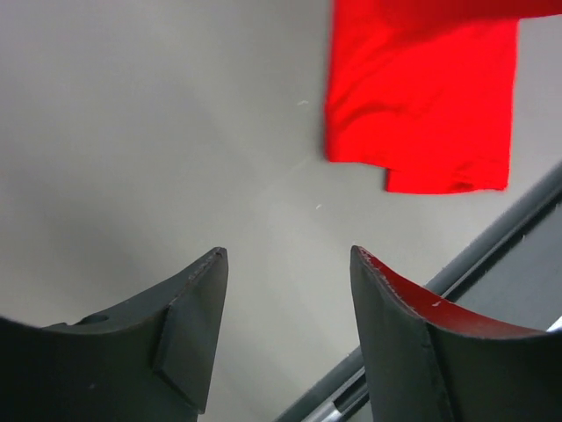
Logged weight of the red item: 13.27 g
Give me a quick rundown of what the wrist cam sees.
Two black gripper fingers come in from the bottom over a plain grey surface. Bright red, fabric-like material lies near the top right. A dark strip runs diagonally along the lower right, with a shiny metallic part near the bottom.
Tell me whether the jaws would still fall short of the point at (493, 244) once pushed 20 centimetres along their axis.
nope
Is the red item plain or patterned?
plain, solid color
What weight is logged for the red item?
The red item's logged weight is 13.27 g.
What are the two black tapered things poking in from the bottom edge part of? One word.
gripper
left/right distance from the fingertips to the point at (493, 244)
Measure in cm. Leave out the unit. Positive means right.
22.7
